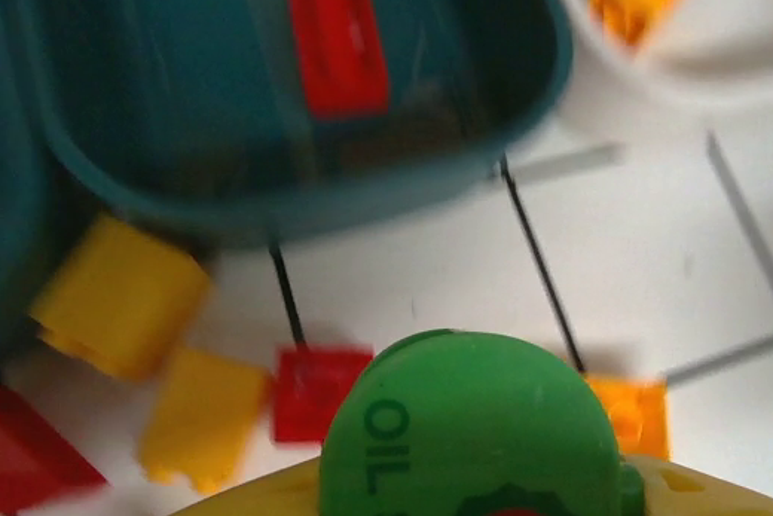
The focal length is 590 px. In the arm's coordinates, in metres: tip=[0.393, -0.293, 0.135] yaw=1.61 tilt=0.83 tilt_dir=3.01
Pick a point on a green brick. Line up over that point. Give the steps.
Green brick: at (467, 451)
Where the gripper would land: (465, 489)
Offset right in the image ≈ -0.007 m
Offset up in the image ≈ 0.003 m
Image right, in the arm's axes = (cos(yaw), sin(yaw)) = (cos(1.61), sin(1.61)) = (-0.039, 0.999)
Image up, in the arm's axes = (-sin(yaw), cos(yaw)) = (-0.999, -0.039)
Move = offset right · image right + offset up · image up = -0.007 · (-0.039, 0.999) + 0.003 · (-0.999, -0.039) = (-0.003, -0.007) m
New position = tip + move = (0.393, -0.293) + (-0.003, -0.007) = (0.390, -0.300) m
Length of the move = √((-0.003)² + (-0.007)²) = 0.008 m
Lined up before the move (within 0.02 m)? 0.008 < 0.02, so yes
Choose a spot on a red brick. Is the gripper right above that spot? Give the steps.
Red brick: at (333, 27)
Where the gripper would land: (465, 489)
Offset right in the image ≈ -0.035 m
Offset up in the image ≈ 0.176 m
Image right, in the arm's axes = (cos(yaw), sin(yaw)) = (cos(1.61), sin(1.61)) = (-0.039, 0.999)
Image up, in the arm's axes = (-sin(yaw), cos(yaw)) = (-0.999, -0.039)
Move = offset right · image right + offset up · image up = -0.035 · (-0.039, 0.999) + 0.176 · (-0.999, -0.039) = (-0.174, -0.042) m
New position = tip + move = (0.393, -0.293) + (-0.174, -0.042) = (0.219, -0.335) m
Length of the move = √((-0.174)² + (-0.042)²) = 0.179 m
Lined up (within 0.02 m)? 0.179 ≥ 0.02, so no
